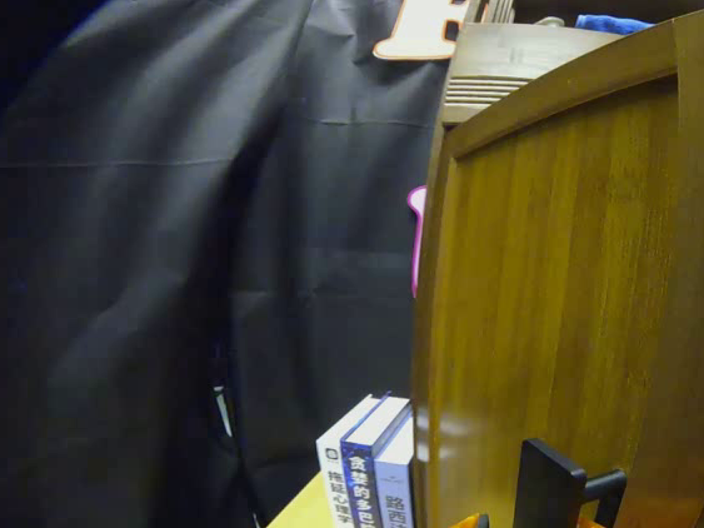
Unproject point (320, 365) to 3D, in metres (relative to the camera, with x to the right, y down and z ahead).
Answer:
(-0.069, 0.216, 0.762)

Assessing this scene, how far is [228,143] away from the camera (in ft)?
2.002

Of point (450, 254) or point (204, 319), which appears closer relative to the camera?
point (450, 254)

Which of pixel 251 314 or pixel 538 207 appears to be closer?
pixel 538 207

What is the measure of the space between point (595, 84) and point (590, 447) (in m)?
0.189

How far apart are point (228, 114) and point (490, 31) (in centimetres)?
43.7

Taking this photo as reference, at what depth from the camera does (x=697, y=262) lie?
0.084 metres

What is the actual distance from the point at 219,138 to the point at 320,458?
0.533 metres

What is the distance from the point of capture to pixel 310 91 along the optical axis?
0.752 meters

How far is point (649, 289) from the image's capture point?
111 mm

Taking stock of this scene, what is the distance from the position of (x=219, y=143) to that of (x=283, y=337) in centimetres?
39.6

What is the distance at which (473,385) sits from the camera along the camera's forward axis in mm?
251

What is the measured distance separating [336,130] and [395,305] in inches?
15.98

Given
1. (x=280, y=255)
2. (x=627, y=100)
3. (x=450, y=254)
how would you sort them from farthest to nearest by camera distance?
1. (x=280, y=255)
2. (x=450, y=254)
3. (x=627, y=100)

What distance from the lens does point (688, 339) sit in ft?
0.276

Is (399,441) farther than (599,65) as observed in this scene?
Yes

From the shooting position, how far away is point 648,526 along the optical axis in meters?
0.079

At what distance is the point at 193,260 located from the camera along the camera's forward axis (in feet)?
1.899

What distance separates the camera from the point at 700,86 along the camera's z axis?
3.27 inches

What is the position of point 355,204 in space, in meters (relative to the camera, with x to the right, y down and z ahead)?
(0.001, -0.125, 0.754)

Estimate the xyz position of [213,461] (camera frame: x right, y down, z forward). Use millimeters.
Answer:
(-287, 358, 616)

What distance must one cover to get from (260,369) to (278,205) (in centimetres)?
32.3

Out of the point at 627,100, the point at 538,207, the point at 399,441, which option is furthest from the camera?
the point at 399,441
